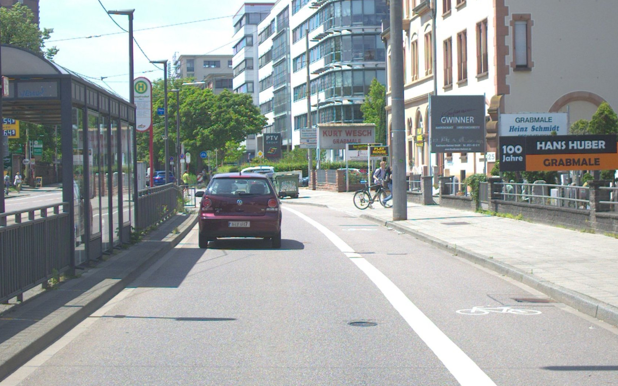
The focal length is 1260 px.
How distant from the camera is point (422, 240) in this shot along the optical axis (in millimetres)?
28040

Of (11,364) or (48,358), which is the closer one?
(11,364)

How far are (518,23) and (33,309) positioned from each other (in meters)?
37.8

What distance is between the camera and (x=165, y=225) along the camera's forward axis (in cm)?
2875

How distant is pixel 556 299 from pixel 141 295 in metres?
5.12

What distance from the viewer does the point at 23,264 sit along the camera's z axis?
12.8 m

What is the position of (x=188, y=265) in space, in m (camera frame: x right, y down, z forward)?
(-1.95, 1.18, 20.50)

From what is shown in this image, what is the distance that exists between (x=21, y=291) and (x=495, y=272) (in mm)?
8632

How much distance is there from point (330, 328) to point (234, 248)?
12618 millimetres

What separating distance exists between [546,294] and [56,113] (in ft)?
25.8

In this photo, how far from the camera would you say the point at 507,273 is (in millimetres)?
19070

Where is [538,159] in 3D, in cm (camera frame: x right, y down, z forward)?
(652, -95, 3588)

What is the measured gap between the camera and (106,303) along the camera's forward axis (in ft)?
45.4

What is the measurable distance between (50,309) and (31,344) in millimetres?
2739

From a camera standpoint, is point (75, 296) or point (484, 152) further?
point (484, 152)

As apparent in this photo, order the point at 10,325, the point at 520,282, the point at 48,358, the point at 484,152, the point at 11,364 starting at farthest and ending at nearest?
the point at 484,152 → the point at 520,282 → the point at 10,325 → the point at 48,358 → the point at 11,364

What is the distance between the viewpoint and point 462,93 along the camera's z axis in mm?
57268

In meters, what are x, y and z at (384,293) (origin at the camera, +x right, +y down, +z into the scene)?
(0.95, 1.27, 16.03)

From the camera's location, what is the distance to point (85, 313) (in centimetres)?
1290

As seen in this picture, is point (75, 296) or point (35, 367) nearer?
point (35, 367)

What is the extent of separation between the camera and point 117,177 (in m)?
20.3

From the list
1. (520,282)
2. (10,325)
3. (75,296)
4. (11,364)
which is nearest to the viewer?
(11,364)

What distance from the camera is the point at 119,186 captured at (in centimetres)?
2038
